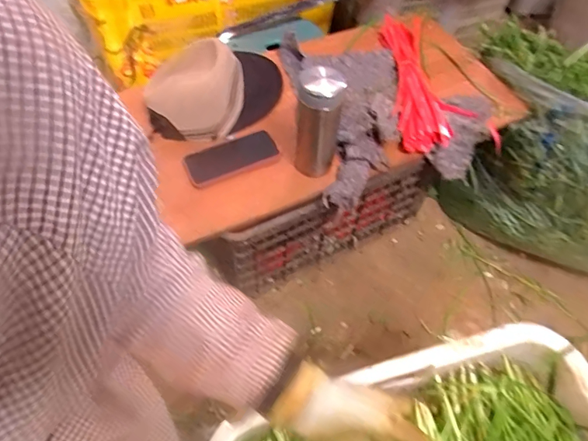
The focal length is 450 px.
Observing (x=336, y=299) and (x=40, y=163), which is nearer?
(x=40, y=163)

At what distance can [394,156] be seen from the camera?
827 millimetres

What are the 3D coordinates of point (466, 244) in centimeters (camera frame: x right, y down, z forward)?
(40.9, 5.6, 107.4)

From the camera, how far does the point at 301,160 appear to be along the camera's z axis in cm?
78.9

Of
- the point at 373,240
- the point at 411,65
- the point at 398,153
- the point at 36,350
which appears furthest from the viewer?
the point at 373,240

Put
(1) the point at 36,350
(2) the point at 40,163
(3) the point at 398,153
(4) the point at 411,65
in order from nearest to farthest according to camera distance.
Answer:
1. (2) the point at 40,163
2. (1) the point at 36,350
3. (3) the point at 398,153
4. (4) the point at 411,65

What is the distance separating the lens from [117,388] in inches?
21.15

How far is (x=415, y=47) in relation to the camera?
95.7 centimetres

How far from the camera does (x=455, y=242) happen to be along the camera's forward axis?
1.08 meters

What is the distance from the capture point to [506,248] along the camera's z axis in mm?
1087

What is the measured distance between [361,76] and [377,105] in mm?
127

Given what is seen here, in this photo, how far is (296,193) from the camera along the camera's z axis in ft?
2.53

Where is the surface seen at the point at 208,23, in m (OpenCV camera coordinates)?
(-0.218, -0.502, 1.140)

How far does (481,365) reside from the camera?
592 mm

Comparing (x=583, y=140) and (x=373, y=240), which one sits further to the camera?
(x=373, y=240)

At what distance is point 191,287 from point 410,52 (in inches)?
29.34

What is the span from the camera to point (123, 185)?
0.26m

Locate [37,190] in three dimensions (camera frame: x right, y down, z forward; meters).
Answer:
(-0.117, -0.014, 0.206)

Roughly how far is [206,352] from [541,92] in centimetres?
86.0

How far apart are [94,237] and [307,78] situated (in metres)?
0.47

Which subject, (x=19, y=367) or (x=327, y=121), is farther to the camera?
(x=327, y=121)

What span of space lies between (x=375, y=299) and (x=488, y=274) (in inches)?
10.83

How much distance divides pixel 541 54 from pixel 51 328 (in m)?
1.12
